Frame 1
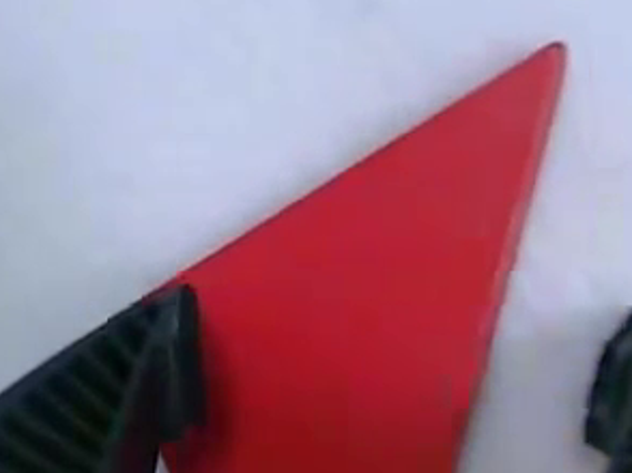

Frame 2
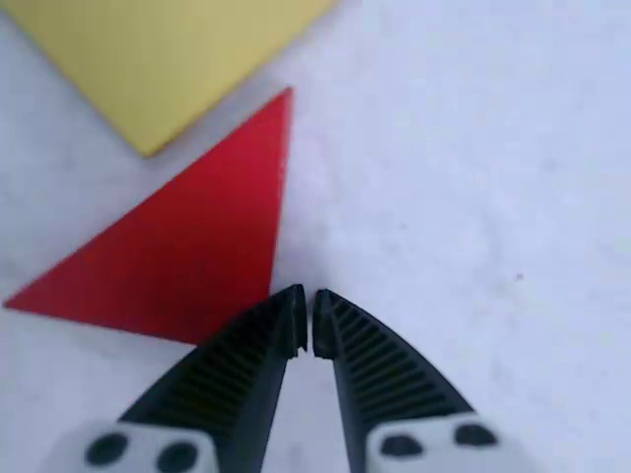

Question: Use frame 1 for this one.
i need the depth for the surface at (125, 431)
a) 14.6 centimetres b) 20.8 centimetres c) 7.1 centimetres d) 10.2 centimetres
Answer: d

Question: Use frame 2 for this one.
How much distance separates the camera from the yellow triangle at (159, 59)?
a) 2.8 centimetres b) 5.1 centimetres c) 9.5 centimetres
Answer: c

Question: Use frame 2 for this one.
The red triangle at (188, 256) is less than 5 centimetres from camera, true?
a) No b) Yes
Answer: a

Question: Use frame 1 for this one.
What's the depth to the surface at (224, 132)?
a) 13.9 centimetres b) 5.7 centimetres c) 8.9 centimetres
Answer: a

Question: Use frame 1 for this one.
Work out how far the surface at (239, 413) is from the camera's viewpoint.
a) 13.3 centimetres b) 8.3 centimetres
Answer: a

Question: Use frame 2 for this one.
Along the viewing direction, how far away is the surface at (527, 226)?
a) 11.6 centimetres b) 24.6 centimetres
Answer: a

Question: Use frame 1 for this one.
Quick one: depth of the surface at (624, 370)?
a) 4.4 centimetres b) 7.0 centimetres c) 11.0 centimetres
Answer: c

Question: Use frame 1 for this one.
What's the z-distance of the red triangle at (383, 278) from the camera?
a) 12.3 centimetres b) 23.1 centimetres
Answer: a

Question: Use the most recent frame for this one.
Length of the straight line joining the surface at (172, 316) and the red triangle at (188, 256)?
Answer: 1.8 centimetres.

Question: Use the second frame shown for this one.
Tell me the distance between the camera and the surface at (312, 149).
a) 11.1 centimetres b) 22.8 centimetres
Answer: a

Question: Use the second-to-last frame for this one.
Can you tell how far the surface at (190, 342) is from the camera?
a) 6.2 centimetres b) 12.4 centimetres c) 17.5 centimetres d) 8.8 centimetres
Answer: b

